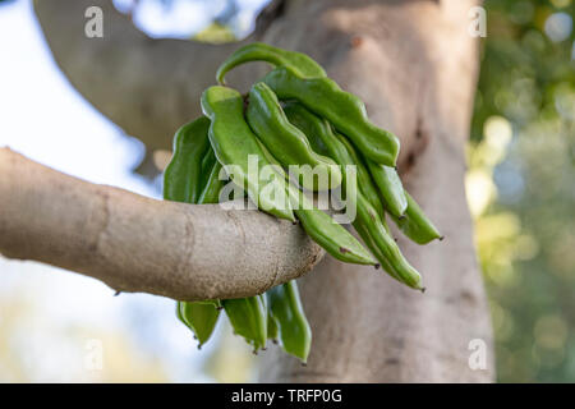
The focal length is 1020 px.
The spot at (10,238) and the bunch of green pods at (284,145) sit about 0.225m from each other.
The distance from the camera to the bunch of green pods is 0.720m.
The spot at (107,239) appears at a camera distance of 0.584m.
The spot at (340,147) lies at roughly 0.744m from the camera.
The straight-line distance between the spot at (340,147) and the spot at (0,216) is 0.274m.
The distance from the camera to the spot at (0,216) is 0.558m.
